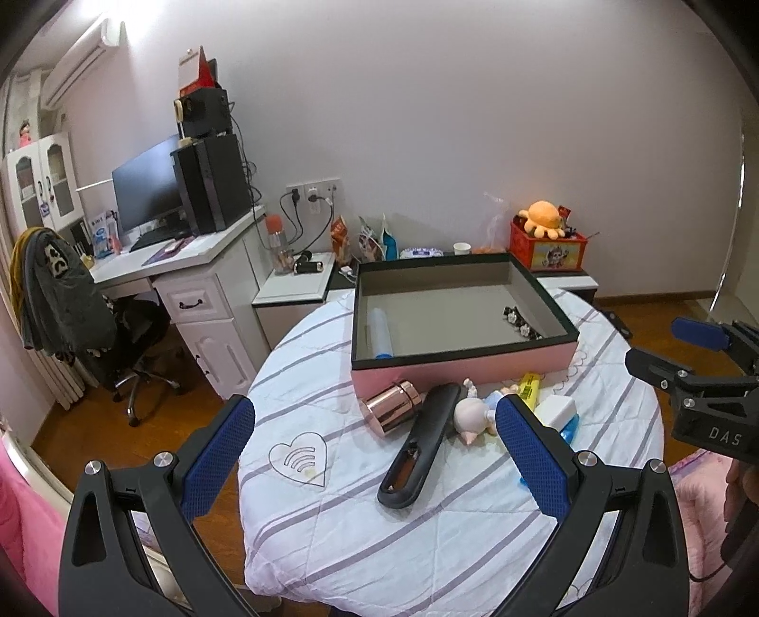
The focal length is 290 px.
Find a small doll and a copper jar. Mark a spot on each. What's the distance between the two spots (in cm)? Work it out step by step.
Small doll: at (470, 416), depth ~ 26.2 cm
Copper jar: at (392, 412), depth ~ 27.3 cm
Gap across the image ~ 7.7 cm
Depth gap = 27.3 - 26.2 = 1.1 cm
Total distance = sqrt(gap across the image**2 + depth gap**2) = sqrt(7.7**2 + 1.1**2) = 7.8 cm
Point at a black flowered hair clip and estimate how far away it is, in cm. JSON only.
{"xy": [520, 325], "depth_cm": 38.3}
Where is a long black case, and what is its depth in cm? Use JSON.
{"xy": [420, 451], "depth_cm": 23.9}
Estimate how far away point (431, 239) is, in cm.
128.9
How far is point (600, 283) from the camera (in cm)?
134.6
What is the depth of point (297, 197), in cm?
120.0
